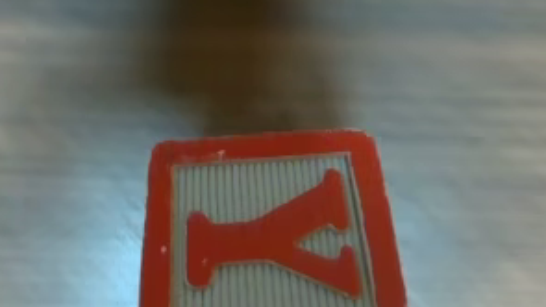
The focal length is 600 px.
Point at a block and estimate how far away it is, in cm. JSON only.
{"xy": [273, 293], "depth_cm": 6.8}
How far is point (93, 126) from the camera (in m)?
0.110
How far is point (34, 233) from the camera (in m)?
0.119
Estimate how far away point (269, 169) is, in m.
0.076
